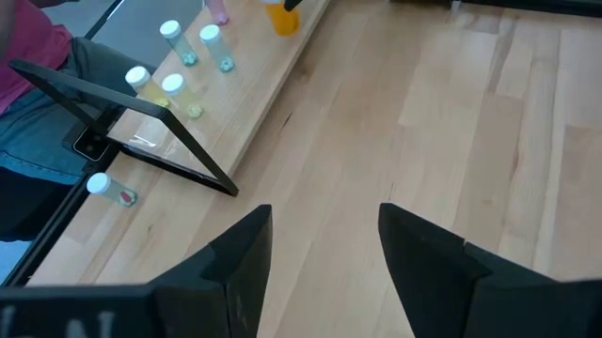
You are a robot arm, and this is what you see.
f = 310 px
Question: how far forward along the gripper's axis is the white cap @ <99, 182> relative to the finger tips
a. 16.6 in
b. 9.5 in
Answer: b.

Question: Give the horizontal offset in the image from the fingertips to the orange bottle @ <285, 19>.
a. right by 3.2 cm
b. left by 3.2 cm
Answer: b.

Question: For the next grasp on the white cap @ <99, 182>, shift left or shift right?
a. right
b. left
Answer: b.

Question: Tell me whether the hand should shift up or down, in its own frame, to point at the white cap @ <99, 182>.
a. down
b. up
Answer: a.

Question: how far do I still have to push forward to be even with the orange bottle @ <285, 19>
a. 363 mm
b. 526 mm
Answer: a.

